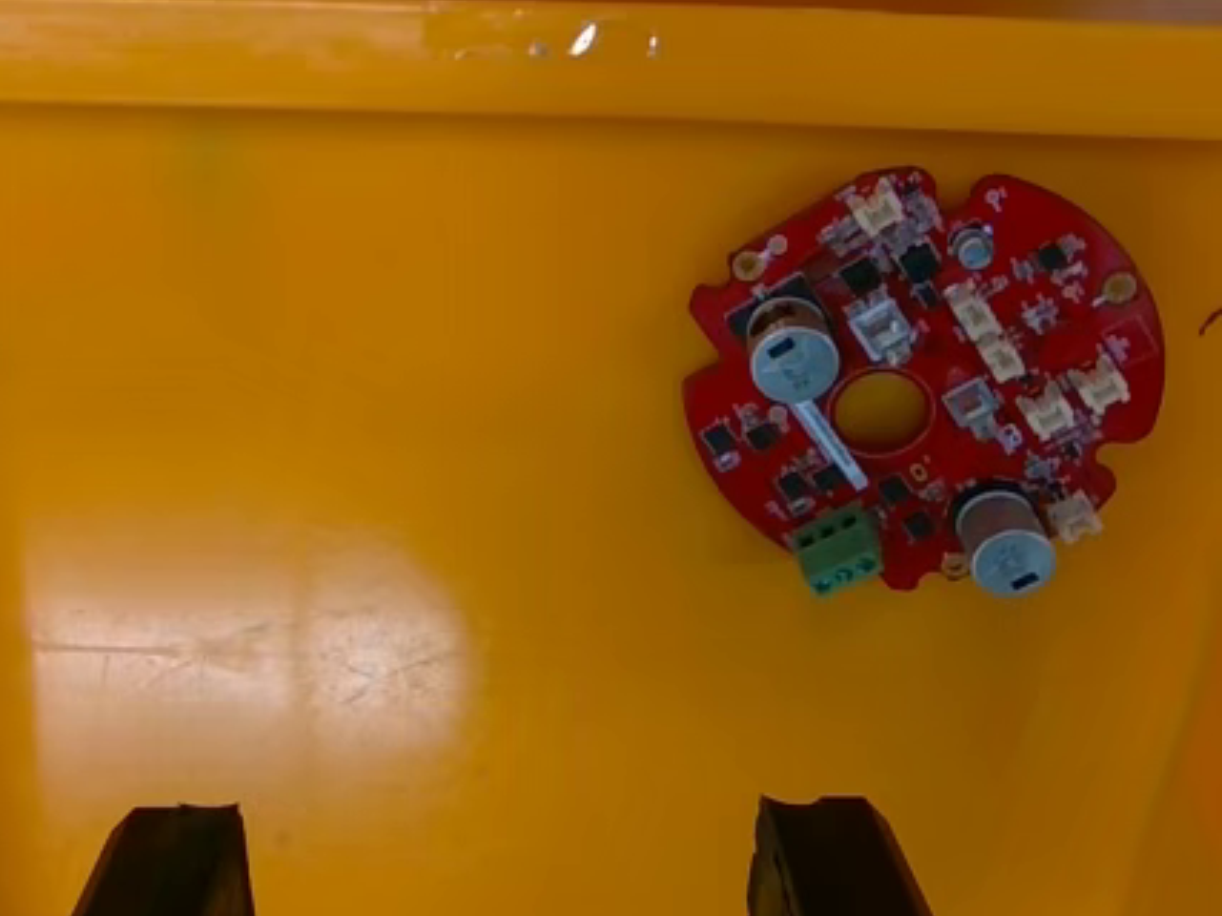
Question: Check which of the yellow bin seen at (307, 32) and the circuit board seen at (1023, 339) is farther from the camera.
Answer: The circuit board

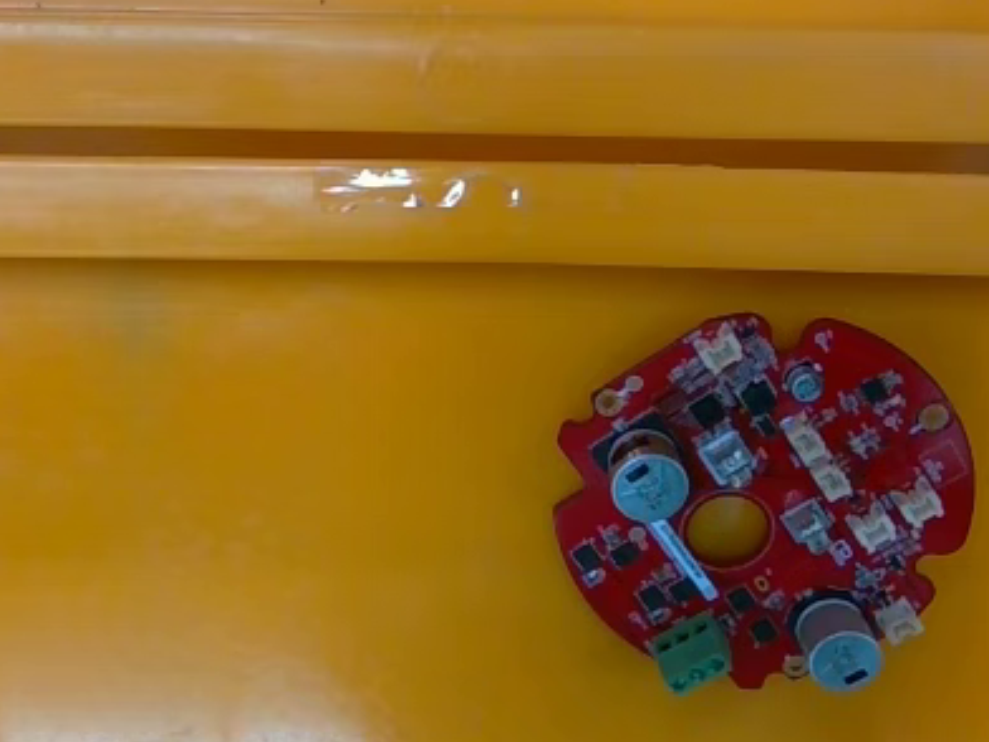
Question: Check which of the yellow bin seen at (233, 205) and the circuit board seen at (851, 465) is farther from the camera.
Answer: The circuit board

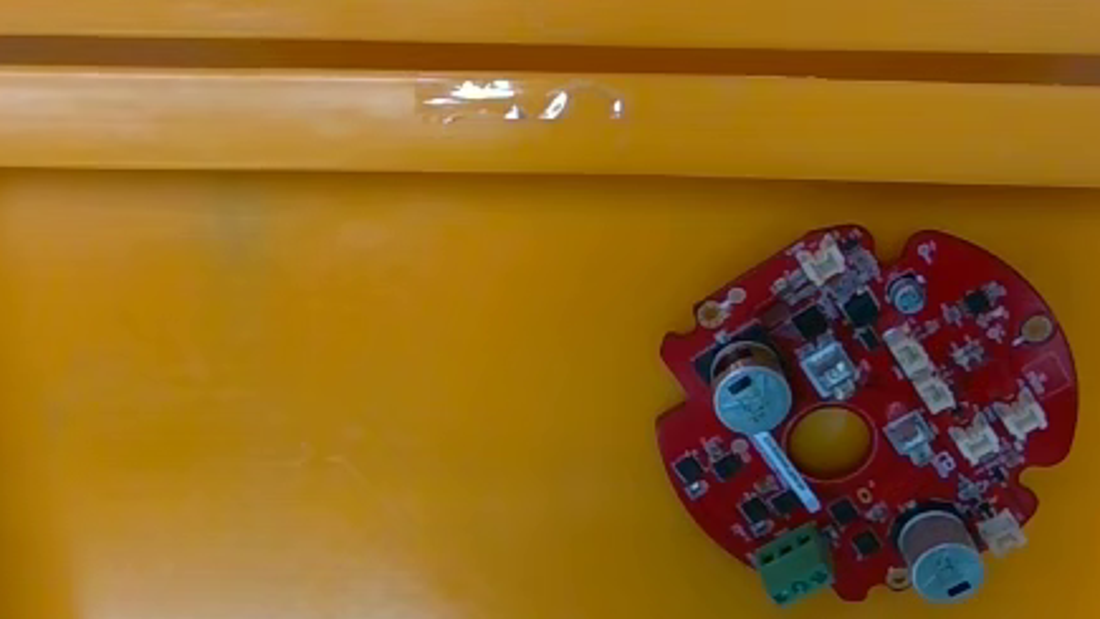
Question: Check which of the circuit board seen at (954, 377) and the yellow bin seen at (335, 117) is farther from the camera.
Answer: The circuit board

